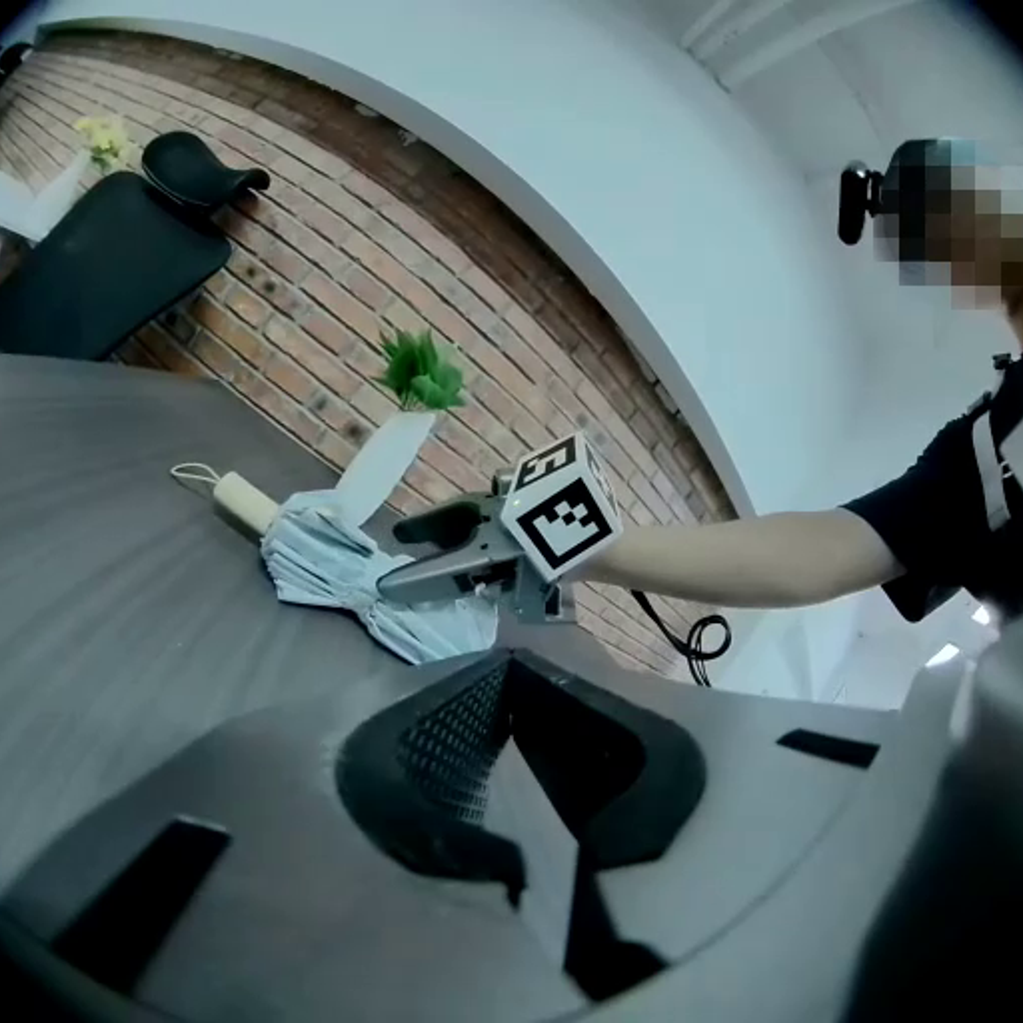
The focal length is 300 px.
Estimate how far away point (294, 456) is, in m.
0.47
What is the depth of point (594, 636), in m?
0.94
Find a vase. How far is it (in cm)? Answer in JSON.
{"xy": [390, 448], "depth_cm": 41.9}
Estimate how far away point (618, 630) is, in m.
1.00
